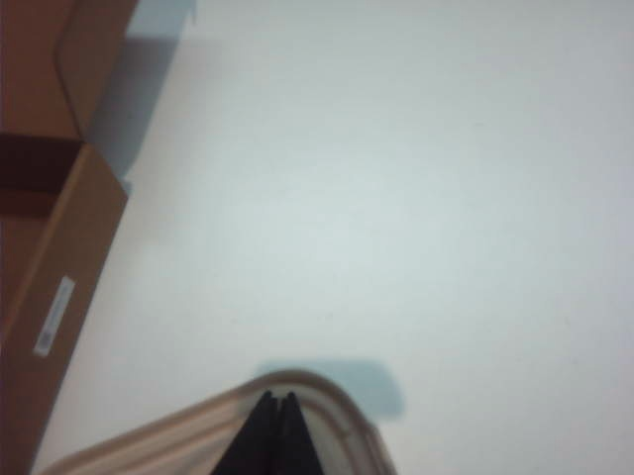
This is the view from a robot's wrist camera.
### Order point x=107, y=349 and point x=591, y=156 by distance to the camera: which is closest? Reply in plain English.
Pretty sure it's point x=107, y=349.

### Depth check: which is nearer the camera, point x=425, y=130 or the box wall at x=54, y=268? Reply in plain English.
The box wall at x=54, y=268, it seems.

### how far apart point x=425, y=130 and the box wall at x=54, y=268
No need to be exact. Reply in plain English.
Somewhere around 0.26m.

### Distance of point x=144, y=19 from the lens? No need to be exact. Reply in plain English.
Maybe 0.41m.

